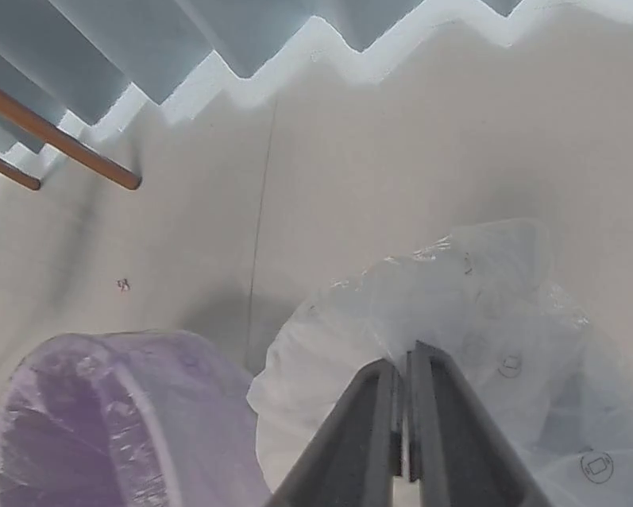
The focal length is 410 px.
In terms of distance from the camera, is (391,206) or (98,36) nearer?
(391,206)

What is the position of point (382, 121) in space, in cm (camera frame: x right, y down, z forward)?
(8.6, -17.6, 53.1)

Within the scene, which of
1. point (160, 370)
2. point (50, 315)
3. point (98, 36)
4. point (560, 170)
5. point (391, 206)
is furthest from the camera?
point (50, 315)

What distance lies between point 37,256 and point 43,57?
0.372m

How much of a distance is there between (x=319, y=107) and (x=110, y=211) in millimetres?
418

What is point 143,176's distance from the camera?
705mm

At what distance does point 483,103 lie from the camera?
18.63 inches

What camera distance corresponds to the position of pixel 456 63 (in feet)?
1.662

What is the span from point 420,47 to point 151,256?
515 mm

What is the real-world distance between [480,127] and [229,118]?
0.404 m

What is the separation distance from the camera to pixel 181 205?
63.9 cm

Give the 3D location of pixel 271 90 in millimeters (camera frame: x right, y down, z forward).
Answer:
(-80, -258, 639)

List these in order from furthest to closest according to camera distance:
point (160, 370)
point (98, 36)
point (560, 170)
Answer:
point (98, 36)
point (560, 170)
point (160, 370)

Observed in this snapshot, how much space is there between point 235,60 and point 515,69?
1.358 ft

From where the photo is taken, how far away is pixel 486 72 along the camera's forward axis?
19.01 inches

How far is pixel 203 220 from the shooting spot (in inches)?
24.07

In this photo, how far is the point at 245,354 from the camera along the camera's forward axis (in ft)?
1.701

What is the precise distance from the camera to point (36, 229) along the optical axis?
2.644 ft

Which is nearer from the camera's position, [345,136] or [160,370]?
[160,370]

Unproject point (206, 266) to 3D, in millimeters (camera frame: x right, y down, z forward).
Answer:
(-152, 20, 582)

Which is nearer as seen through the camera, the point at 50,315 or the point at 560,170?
the point at 560,170

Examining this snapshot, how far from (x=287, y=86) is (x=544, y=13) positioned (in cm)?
41.8

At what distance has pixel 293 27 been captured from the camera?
1.941 feet
